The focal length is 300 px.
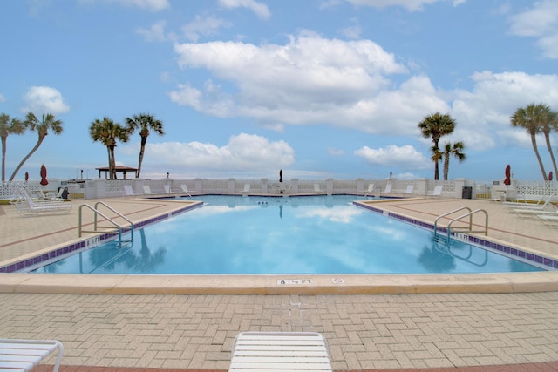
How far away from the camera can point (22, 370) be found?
1638 millimetres

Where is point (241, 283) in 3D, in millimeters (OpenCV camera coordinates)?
(-466, 1227, 3756)

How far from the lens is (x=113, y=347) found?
8.37ft

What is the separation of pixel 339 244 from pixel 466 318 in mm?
4934

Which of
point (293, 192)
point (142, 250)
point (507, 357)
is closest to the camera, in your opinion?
point (507, 357)

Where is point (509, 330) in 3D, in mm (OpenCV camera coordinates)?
(2199, 1380, 2850)

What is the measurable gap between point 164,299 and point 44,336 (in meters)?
1.12

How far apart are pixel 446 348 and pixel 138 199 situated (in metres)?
17.9

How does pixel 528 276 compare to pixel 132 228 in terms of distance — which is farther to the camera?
pixel 132 228

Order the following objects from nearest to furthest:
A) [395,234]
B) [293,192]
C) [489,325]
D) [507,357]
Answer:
[507,357]
[489,325]
[395,234]
[293,192]

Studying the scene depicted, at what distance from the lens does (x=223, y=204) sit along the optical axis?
56.3ft

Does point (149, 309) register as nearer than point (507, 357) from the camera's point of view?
No

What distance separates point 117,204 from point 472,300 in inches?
601

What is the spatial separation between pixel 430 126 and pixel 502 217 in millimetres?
16286

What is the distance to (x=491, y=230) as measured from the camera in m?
7.99

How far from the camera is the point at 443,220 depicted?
9.49m

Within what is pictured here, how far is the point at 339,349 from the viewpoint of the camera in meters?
2.48

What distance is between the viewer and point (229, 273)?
5.76 m

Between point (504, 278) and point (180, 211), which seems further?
point (180, 211)

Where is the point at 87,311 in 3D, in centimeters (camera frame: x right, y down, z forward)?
(-207, 135, 322)

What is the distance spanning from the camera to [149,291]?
364 centimetres

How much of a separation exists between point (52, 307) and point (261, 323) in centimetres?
237

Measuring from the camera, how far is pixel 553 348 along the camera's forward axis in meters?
2.58
